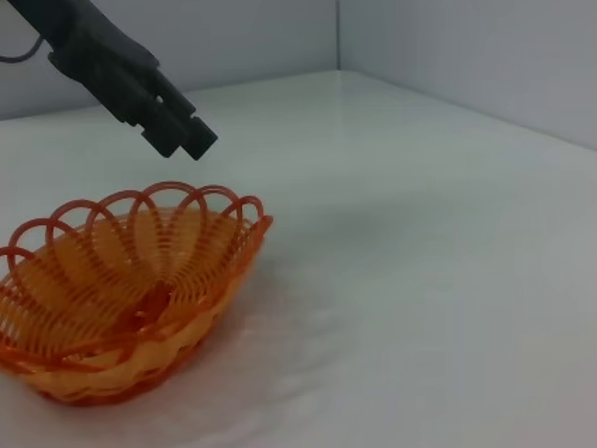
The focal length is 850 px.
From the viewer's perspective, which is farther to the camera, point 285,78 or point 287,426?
point 285,78

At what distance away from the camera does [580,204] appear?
54.2 centimetres

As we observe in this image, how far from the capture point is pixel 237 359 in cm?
38.5

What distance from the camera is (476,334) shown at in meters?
0.40

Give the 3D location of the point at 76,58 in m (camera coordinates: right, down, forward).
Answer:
(-0.103, -0.077, 0.390)

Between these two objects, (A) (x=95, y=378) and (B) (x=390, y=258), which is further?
(B) (x=390, y=258)

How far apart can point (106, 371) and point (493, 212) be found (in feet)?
0.95

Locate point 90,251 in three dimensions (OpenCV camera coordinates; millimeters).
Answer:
(-102, 14, 414)

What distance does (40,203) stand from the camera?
1.905 feet

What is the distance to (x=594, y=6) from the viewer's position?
601 mm

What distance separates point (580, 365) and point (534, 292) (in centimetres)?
6.7

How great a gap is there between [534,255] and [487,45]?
0.935ft

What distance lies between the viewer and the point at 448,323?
410 mm

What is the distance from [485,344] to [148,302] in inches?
6.16

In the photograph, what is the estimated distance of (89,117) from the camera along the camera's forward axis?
2.594ft

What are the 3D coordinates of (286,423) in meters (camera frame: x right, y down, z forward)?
(-0.005, 0.079, 0.341)

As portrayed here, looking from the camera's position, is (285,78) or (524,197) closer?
(524,197)

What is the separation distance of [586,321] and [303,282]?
5.48 inches

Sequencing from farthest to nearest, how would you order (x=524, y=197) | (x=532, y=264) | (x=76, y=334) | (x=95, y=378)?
(x=524, y=197) → (x=532, y=264) → (x=76, y=334) → (x=95, y=378)

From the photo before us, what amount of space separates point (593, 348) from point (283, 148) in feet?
1.12

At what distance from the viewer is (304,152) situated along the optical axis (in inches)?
26.07

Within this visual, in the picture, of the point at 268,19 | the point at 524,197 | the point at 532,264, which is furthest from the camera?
the point at 268,19

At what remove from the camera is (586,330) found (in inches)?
15.79
